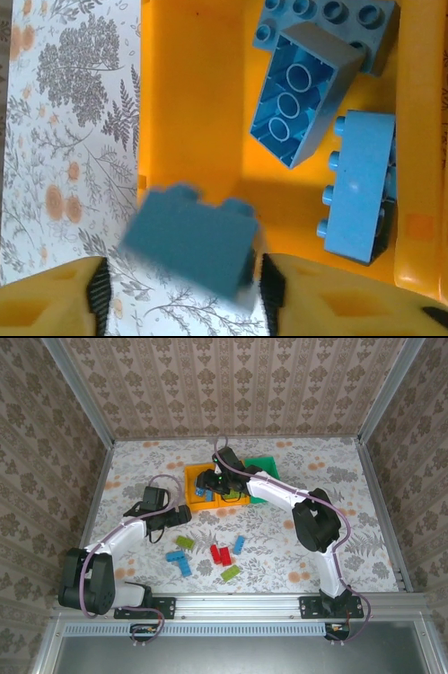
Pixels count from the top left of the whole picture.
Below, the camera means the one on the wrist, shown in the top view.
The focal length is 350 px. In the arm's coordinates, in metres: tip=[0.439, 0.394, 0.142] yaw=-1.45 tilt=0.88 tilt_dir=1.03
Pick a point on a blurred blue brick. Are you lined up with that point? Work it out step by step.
Blurred blue brick: pixel (192, 236)
Going straight down, the gripper lands at: (185, 270)
Offset right in the image ~ 0.003 m
Offset up in the image ~ 0.010 m
Image right, in the arm's axes = (cos(yaw), sin(yaw)) = (cos(-1.45), sin(-1.45)) = (0.121, -0.993)
Image up, in the arm's axes = (-sin(yaw), cos(yaw)) = (0.993, 0.121)
Move = offset right * image right + offset up * image up = 0.003 * (0.121, -0.993) + 0.010 * (0.993, 0.121) = (0.010, -0.002) m
New position = tip + move = (0.439, 0.394) + (0.010, -0.002) = (0.449, 0.392) m
Length of the move = sqrt(0.010**2 + (-0.002)**2) = 0.010 m
Lined up (within 0.02 m)? 0.010 < 0.02, so yes
